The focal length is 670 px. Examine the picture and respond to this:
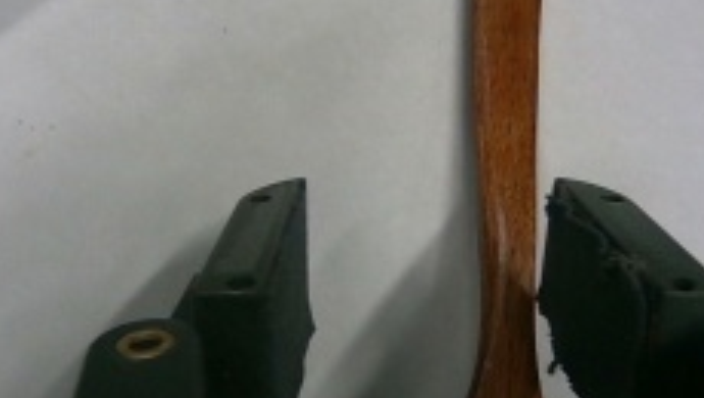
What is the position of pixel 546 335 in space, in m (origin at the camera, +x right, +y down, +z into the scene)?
(0.034, 0.024, 0.116)

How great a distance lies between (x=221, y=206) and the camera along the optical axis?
0.394 ft

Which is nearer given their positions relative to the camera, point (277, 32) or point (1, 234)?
point (1, 234)

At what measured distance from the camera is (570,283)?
8.9 centimetres

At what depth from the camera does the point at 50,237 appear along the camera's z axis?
113mm

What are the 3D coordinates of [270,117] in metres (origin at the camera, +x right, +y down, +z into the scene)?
(-0.015, -0.015, 0.128)

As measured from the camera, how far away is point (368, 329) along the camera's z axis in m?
0.116

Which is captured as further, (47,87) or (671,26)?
(671,26)

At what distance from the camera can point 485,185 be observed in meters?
0.125

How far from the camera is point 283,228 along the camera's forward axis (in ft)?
0.283

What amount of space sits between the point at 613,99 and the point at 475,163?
3.7cm

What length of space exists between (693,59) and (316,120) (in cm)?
8.9

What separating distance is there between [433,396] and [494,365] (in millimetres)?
12

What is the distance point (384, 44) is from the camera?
0.139m

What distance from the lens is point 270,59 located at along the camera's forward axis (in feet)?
0.436

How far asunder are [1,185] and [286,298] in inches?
2.48

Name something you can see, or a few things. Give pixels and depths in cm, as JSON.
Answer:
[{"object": "wooden spoon", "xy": [506, 228], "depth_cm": 12.0}]

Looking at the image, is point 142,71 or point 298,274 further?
point 142,71
